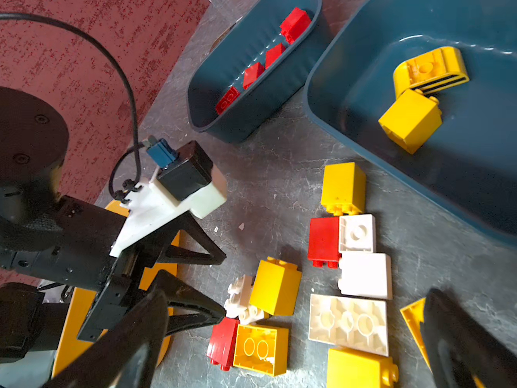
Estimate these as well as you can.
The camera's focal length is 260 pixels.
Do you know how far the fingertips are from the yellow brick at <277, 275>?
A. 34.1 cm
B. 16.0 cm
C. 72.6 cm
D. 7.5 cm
B
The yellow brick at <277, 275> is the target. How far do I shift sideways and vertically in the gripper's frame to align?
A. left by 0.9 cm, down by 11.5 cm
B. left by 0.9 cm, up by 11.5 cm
A
